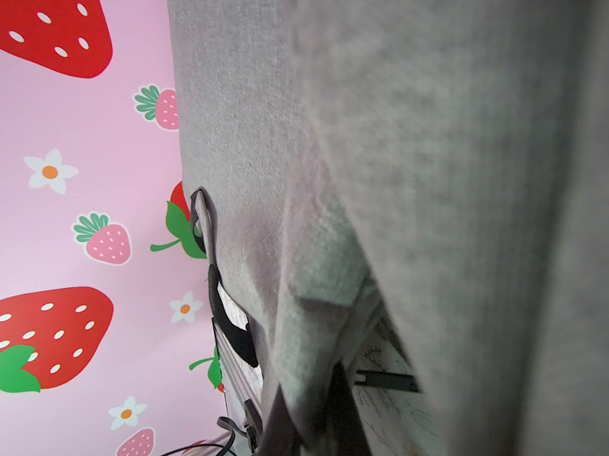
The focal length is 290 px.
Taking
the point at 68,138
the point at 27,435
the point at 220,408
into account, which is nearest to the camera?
the point at 68,138

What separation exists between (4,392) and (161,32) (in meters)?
0.607

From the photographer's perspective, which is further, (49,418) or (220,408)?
(220,408)

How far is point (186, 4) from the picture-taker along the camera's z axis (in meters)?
0.275

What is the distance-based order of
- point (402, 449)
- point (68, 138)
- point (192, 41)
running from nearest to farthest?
point (402, 449)
point (192, 41)
point (68, 138)

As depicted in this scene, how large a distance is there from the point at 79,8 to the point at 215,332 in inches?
22.91

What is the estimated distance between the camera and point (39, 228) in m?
0.470

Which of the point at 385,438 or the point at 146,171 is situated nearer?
the point at 385,438

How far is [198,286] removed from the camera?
614 millimetres

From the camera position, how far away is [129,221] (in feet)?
1.741

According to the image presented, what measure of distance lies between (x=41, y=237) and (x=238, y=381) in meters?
0.383

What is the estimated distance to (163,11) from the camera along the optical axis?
0.496 meters

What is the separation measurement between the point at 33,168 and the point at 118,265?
18.6 cm

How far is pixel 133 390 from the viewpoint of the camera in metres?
0.589

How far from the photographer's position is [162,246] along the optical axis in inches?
22.28

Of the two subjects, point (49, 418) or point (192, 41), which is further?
point (49, 418)

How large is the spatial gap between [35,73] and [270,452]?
0.592m

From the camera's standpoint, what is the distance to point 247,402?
45.6 centimetres

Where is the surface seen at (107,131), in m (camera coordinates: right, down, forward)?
(-0.326, -0.150, 0.489)

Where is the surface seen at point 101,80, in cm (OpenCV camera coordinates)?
(-32.6, -22.1, 47.2)

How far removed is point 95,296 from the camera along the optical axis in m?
0.526

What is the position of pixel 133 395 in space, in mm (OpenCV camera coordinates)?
(-335, 306, 593)

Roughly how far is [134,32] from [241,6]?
43.6 centimetres
